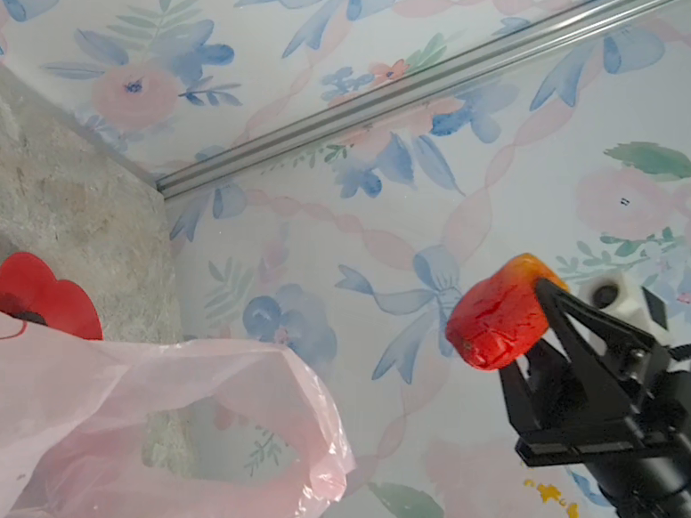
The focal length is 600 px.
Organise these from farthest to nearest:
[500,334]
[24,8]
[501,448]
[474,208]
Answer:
[474,208], [501,448], [24,8], [500,334]

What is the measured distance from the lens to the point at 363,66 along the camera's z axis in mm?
888

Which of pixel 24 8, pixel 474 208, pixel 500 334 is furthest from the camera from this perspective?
pixel 474 208

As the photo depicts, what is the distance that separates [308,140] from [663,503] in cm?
64.4

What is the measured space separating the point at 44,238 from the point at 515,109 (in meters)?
0.658

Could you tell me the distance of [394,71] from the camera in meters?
0.925

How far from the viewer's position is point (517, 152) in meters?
0.920

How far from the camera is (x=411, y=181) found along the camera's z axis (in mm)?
940

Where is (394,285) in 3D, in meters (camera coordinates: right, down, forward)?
(0.058, 0.033, 0.913)

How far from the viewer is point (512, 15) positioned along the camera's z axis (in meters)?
0.893

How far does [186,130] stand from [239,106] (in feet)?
0.284

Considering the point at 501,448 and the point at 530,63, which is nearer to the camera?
the point at 501,448

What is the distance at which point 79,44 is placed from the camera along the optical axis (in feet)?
2.103

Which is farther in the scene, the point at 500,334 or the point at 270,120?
the point at 270,120

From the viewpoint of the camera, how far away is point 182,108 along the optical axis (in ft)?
2.710

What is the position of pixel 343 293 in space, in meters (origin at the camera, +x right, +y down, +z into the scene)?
(-0.011, 0.046, 0.924)

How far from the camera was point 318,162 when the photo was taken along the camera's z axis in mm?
973

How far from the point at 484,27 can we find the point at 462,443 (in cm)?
50.8

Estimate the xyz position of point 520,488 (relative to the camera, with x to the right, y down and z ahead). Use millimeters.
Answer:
(185, 248, 826)

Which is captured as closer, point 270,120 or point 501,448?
point 501,448

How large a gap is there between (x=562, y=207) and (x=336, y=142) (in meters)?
0.304

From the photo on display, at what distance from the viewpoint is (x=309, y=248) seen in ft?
3.114

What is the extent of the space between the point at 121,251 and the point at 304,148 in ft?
1.157
